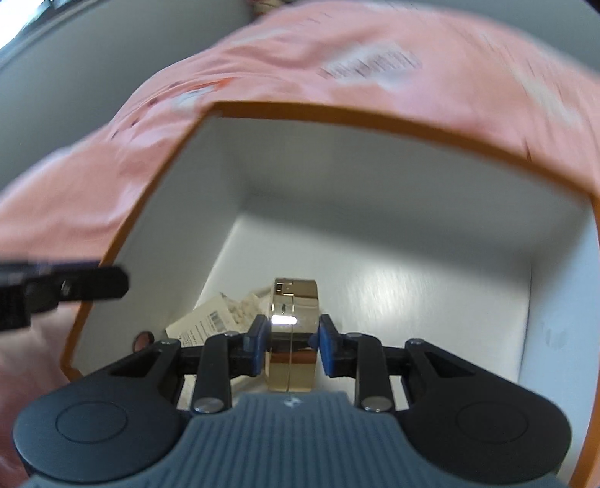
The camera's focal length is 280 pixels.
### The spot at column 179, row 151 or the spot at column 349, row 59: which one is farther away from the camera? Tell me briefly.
The spot at column 349, row 59 is farther.

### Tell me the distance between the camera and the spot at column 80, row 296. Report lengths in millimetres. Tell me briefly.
98 millimetres.

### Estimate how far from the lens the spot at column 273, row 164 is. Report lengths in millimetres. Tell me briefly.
230 millimetres.

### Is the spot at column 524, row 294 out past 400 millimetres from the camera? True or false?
False.

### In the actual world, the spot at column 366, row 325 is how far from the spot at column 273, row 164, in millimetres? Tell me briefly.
Estimated: 148 millimetres.

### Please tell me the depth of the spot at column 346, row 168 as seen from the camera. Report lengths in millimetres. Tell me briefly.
202 millimetres.

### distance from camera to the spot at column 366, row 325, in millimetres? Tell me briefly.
It's roughly 212 millimetres from the lens.

